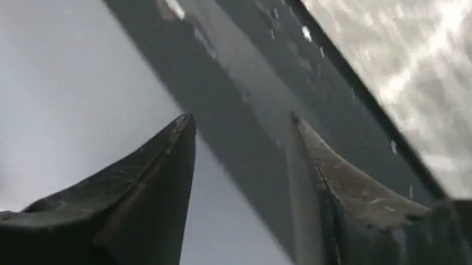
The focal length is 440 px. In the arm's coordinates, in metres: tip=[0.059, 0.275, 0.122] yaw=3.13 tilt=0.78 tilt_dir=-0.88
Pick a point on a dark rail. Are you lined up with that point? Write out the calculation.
Dark rail: at (224, 29)
Going straight down, the gripper lands at: (358, 53)
Offset right in the picture ≈ -0.086 m
Offset up in the picture ≈ 0.004 m
Picture right, in the arm's axes = (cos(yaw), sin(yaw)) = (cos(3.13), sin(3.13)) = (-1.000, 0.012)
Picture up, in the arm's axes = (-sin(yaw), cos(yaw)) = (-0.012, -1.000)
Move = offset right × picture right + offset up × picture up = -0.086 × (-1.000, 0.012) + 0.004 × (-0.012, -1.000) = (0.086, -0.005) m
Goal = tip + move = (0.059, 0.275) + (0.086, -0.005) = (0.145, 0.270) m
Length of the move = √(0.086² + (-0.005)²) = 0.086 m
Lined up (within 0.02 m)? 0.086 ≥ 0.02, so no
